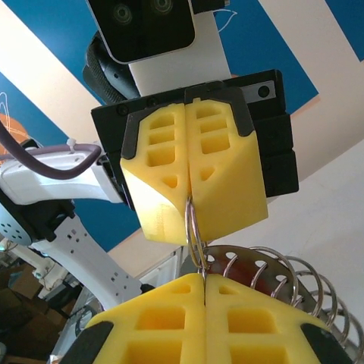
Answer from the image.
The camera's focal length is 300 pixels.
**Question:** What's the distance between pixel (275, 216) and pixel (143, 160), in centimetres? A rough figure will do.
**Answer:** approx. 61 cm

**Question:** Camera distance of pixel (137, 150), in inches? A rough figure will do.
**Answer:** approx. 4 in

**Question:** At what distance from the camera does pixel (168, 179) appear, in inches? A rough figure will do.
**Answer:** approx. 4 in

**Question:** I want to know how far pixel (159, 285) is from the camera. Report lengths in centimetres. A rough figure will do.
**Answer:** approx. 80 cm

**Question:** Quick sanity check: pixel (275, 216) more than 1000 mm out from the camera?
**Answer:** nope

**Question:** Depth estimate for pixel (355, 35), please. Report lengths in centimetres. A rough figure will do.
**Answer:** approx. 62 cm

